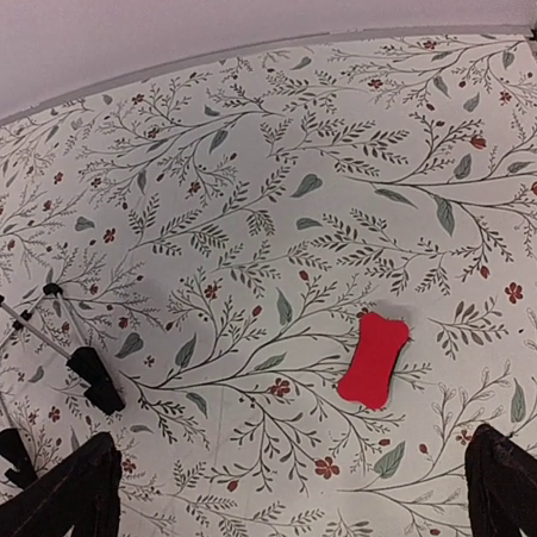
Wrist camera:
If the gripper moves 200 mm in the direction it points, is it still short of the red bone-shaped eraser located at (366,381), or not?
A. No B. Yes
A
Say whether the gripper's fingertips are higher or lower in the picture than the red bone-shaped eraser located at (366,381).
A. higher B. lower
B
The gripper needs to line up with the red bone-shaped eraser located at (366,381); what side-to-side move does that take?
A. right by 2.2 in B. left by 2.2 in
A
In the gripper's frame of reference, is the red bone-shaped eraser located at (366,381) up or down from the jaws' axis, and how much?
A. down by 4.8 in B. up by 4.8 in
A
